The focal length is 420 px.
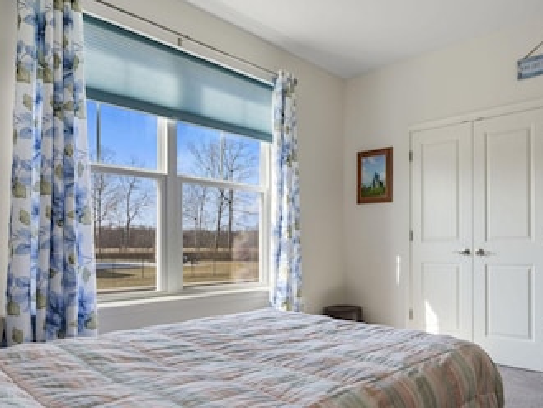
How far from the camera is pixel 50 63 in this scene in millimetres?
2716

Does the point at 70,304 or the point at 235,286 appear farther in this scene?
the point at 235,286

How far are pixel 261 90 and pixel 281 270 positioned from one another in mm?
1571

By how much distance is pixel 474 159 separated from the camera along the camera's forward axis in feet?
11.2

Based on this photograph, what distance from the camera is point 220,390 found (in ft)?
3.88

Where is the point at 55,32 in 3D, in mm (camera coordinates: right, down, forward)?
(-1124, -921, 2764)

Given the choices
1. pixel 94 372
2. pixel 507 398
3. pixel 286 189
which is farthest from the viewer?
pixel 286 189

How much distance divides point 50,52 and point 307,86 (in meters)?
2.20

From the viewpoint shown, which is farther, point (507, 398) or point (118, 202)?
point (118, 202)

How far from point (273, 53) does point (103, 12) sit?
140cm

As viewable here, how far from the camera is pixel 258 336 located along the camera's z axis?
1875 millimetres

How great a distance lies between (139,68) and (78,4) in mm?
474

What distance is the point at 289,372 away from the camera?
1.32 m

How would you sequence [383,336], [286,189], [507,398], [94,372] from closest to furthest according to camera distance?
1. [94,372]
2. [383,336]
3. [507,398]
4. [286,189]

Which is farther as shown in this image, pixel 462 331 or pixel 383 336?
pixel 462 331

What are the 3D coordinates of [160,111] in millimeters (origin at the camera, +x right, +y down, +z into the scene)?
(-715, -627, 3292)

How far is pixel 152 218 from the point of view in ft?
11.0

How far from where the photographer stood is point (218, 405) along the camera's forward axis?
3.52ft

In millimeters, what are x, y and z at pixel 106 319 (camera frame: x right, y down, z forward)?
(-1000, 754, 2931)

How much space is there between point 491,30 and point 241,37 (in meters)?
2.08

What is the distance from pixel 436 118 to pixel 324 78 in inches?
50.1

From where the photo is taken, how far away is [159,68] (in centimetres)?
330

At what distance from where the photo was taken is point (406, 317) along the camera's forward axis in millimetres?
3814
